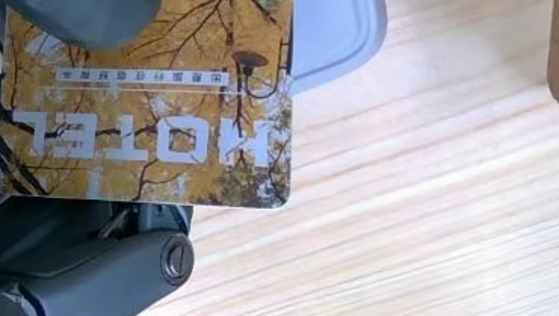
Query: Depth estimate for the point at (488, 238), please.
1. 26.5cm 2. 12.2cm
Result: 1
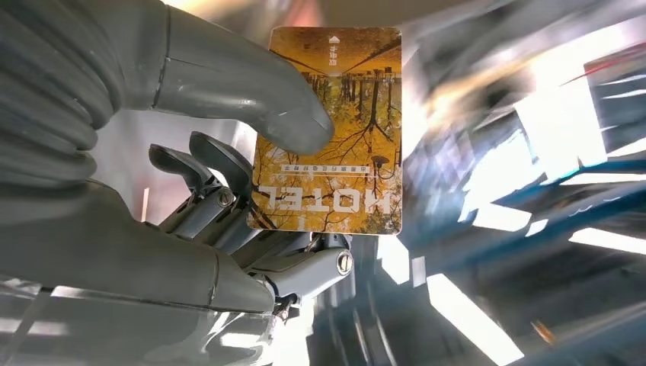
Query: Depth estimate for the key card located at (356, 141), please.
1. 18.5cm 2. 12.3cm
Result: 2
